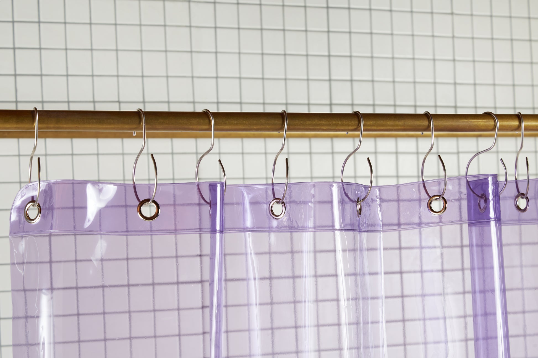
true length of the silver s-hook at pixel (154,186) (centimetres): 10.4
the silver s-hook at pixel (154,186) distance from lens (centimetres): 64.1
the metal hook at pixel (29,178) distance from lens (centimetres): 62.9
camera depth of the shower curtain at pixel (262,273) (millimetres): 656
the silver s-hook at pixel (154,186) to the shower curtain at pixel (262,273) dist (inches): 5.1
